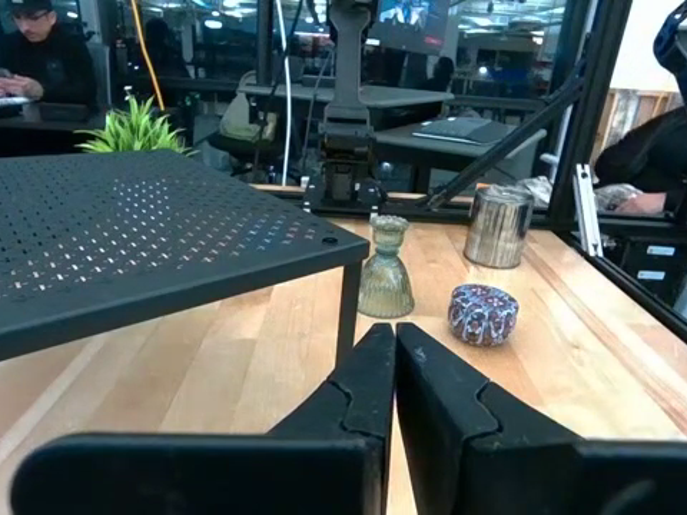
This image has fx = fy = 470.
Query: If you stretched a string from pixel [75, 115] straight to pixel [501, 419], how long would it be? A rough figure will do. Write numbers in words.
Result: two hundred sixty-three centimetres
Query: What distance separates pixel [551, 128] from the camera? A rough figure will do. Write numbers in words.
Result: seventy-five centimetres
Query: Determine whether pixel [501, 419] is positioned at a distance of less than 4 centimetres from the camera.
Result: no
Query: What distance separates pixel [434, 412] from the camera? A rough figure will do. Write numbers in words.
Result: seven centimetres
